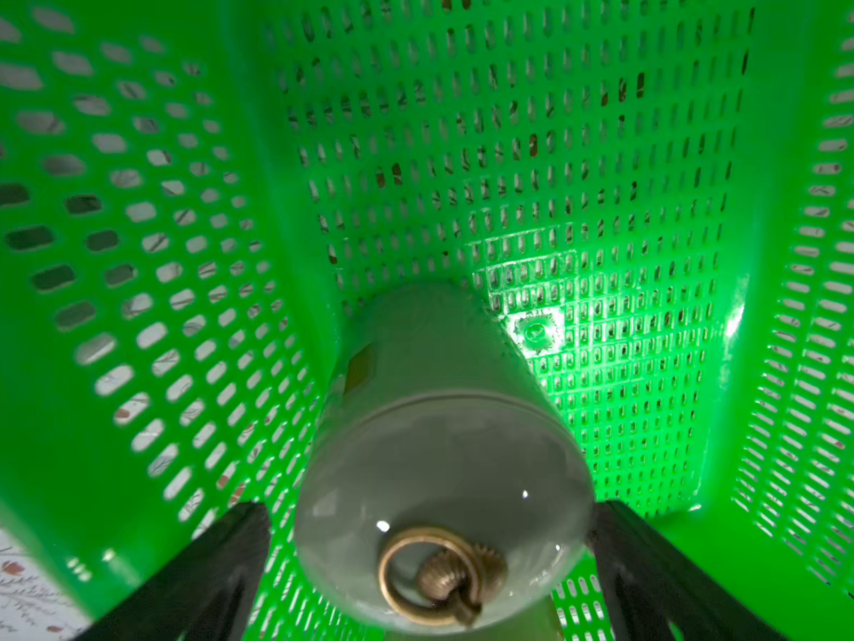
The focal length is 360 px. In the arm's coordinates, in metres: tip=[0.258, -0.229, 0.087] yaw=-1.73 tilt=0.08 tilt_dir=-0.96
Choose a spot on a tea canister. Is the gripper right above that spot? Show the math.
Tea canister: pixel (439, 444)
Where the gripper would land: (439, 519)
Error right in the image ~ -0.001 m
Error up in the image ~ 0.030 m
Image right, in the arm's axes = (cos(yaw), sin(yaw)) = (cos(-1.73), sin(-1.73)) = (-0.159, -0.987)
Image up, in the arm's axes = (-sin(yaw), cos(yaw)) = (0.987, -0.159)
Move = error right * image right + error up * image up = -0.001 * (-0.159, -0.987) + 0.030 * (0.987, -0.159) = (0.030, -0.004) m
New position = tip + move = (0.258, -0.229) + (0.030, -0.004) = (0.288, -0.233) m
Length of the move = sqrt(0.030**2 + (-0.004)**2) = 0.030 m
Lined up (within 0.02 m)? 0.030 >= 0.02, so no
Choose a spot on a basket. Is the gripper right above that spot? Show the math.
Basket: pixel (615, 166)
Where the gripper would land: (439, 519)
Error right in the image ~ 0.073 m
Error up in the image ~ 0.079 m
Image right, in the arm's axes = (cos(yaw), sin(yaw)) = (cos(-1.73), sin(-1.73)) = (-0.159, -0.987)
Image up, in the arm's axes = (-sin(yaw), cos(yaw)) = (0.987, -0.159)
Move = error right * image right + error up * image up = 0.073 * (-0.159, -0.987) + 0.079 * (0.987, -0.159) = (0.066, -0.085) m
New position = tip + move = (0.258, -0.229) + (0.066, -0.085) = (0.324, -0.314) m
Length of the move = sqrt(0.066**2 + (-0.085)**2) = 0.108 m
Lined up (within 0.02 m)? 0.108 >= 0.02, so no
